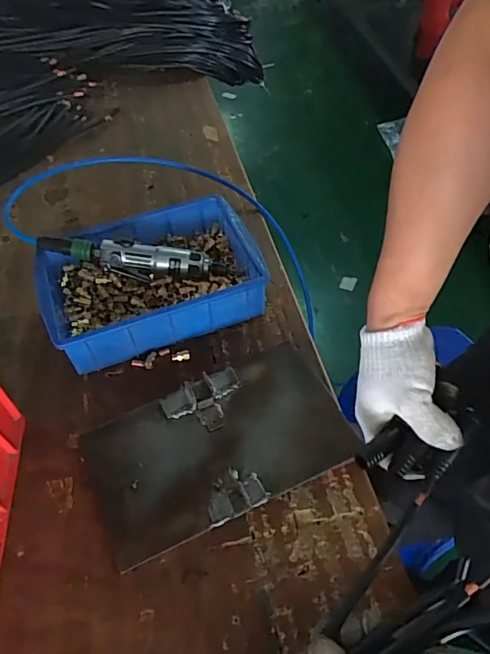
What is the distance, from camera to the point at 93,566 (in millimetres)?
508

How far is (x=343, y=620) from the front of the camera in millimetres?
401

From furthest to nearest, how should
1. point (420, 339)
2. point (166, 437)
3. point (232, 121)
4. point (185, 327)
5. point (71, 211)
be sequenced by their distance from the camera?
point (232, 121)
point (71, 211)
point (185, 327)
point (166, 437)
point (420, 339)

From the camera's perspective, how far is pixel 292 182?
2.097m

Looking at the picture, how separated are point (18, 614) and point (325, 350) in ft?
4.258

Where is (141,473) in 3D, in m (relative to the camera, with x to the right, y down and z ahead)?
(-0.117, 0.166, 0.553)

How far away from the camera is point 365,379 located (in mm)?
450

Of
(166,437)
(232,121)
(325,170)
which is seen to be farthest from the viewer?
(232,121)

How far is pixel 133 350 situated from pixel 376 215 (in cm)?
153.9

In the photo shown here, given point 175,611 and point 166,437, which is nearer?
point 175,611

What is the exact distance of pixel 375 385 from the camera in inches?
17.37

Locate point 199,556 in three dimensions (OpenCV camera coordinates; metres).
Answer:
(-0.048, 0.240, 0.510)

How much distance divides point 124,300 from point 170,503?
30.2 cm

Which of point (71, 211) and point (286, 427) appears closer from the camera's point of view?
point (286, 427)

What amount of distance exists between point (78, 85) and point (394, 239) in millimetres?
945

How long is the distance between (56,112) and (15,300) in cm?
50.6

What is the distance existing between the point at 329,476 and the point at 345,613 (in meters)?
0.166

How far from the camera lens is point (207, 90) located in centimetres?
111.7

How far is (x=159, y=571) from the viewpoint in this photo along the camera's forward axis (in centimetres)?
50.4

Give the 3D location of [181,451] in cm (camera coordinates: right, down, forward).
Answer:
(-7.4, 14.5, 56.9)

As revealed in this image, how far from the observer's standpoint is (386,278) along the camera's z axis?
438mm

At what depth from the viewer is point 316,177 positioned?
2.105 meters

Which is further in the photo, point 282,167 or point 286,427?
point 282,167
